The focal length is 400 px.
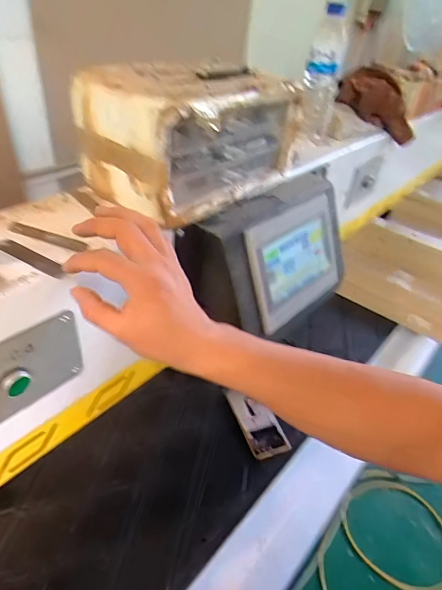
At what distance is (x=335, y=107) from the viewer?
2.697 feet

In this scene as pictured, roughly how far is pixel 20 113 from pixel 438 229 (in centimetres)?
158.6

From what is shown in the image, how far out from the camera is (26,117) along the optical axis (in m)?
1.414

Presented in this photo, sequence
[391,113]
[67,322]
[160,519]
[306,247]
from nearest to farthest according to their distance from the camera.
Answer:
1. [67,322]
2. [306,247]
3. [160,519]
4. [391,113]

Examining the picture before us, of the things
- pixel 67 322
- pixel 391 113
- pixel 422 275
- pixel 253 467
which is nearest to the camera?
pixel 67 322

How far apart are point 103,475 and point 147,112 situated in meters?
0.601

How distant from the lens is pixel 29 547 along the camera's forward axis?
613mm

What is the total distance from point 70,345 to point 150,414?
1.314 feet

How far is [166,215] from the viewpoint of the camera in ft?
1.459

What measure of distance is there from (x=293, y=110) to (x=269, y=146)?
0.058 m

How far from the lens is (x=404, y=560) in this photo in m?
1.486

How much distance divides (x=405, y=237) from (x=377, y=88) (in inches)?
18.73

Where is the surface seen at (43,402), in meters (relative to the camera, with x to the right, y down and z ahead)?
(-0.202, 0.122, 0.452)

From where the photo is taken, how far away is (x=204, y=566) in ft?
2.031

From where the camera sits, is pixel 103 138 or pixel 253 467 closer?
pixel 103 138

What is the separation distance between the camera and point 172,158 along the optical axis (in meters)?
0.432

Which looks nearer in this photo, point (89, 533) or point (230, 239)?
point (230, 239)

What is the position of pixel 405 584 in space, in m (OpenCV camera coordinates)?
(0.640, 1.005, 1.382)

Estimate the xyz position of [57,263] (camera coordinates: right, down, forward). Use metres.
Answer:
(-0.161, -0.031, 0.392)

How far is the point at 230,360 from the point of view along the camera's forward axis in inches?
14.53

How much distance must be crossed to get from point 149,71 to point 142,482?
25.50 inches

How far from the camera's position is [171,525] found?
0.662 meters

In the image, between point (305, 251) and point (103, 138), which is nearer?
point (103, 138)
